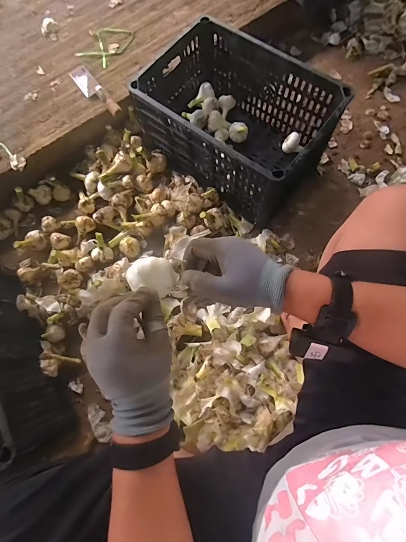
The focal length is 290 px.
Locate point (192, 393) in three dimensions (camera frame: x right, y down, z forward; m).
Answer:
(-0.024, 0.288, 0.676)

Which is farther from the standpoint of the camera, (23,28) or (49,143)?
(23,28)

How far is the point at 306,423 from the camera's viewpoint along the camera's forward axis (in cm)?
43.6

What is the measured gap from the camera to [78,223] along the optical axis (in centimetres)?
79.5

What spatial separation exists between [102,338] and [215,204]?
0.612 m

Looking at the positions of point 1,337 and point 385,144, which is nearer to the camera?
point 1,337

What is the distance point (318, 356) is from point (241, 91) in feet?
2.621

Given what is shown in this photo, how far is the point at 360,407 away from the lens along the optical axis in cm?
36.6

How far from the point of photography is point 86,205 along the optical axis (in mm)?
825

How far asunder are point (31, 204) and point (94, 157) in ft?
0.773

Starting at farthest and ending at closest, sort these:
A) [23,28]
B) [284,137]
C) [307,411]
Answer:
[23,28] > [284,137] > [307,411]

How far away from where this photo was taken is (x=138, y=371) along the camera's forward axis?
0.275 m

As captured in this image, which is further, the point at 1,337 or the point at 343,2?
the point at 343,2

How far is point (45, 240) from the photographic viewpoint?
2.656ft

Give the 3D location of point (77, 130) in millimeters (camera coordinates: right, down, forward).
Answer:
(-350, -391, 804)

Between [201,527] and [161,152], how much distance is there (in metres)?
0.833

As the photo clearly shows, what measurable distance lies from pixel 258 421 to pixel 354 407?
10.75 inches

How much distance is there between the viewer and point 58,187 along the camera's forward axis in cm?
84.8

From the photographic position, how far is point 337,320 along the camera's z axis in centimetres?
30.2

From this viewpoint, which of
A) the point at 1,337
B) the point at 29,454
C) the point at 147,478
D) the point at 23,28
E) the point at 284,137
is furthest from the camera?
the point at 23,28

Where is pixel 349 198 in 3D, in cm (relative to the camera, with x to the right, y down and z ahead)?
(42.0, -20.9, 82.7)

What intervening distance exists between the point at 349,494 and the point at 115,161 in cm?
84.7

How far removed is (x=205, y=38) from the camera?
0.771 metres
